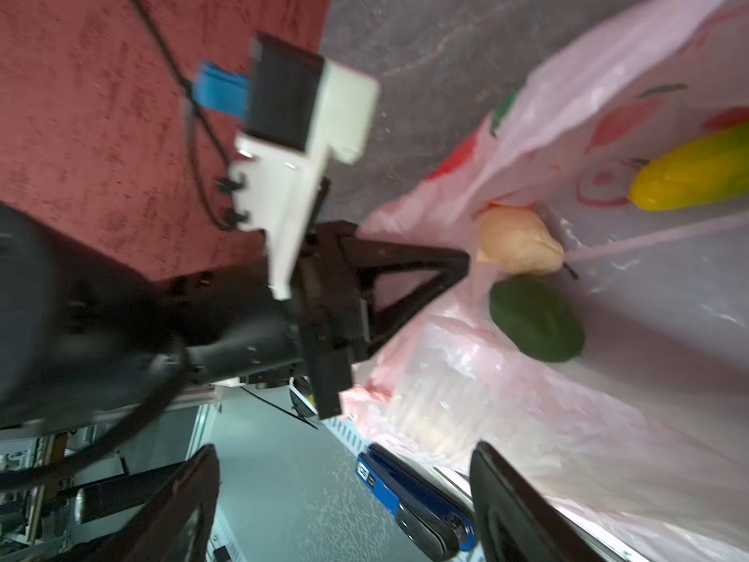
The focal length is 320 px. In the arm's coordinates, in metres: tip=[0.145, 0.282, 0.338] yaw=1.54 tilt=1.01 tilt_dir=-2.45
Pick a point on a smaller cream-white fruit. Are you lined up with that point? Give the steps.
Smaller cream-white fruit: pixel (520, 241)
Going straight down, the gripper lands at: (573, 387)
Gap right in the picture ≈ -0.014 m
Gap up in the picture ≈ 0.126 m
Picture right, in the arm's axes = (cos(yaw), sin(yaw)) = (cos(1.54), sin(1.54)) = (0.031, 1.000)
Picture up, in the arm's axes = (-sin(yaw), cos(yaw)) = (-1.000, 0.031)
Move = gap right × picture right + gap up × picture up = -0.014 × (0.031, 1.000) + 0.126 × (-1.000, 0.031) = (-0.126, -0.010) m
Target = tip + move = (0.145, 0.282) + (-0.126, -0.010) = (0.019, 0.272) m
Length of the move = √((-0.126)² + (-0.010)²) = 0.126 m
Lined up (within 0.02 m)? 0.126 ≥ 0.02, so no
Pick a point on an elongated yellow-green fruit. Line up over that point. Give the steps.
Elongated yellow-green fruit: pixel (722, 163)
Going straight down, the gripper lands at: (573, 387)
Gap right in the picture ≈ 0.117 m
Gap up in the picture ≈ 0.156 m
Picture right, in the arm's axes = (cos(yaw), sin(yaw)) = (cos(1.54), sin(1.54)) = (0.031, 1.000)
Picture up, in the arm's axes = (-sin(yaw), cos(yaw)) = (-1.000, 0.031)
Move = gap right × picture right + gap up × picture up = 0.117 × (0.031, 1.000) + 0.156 × (-1.000, 0.031) = (-0.152, 0.122) m
Target = tip + move = (0.145, 0.282) + (-0.152, 0.122) = (-0.007, 0.404) m
Length of the move = √((-0.152)² + 0.122²) = 0.195 m
Lined up to begin with (within 0.02 m)? 0.195 ≥ 0.02, so no
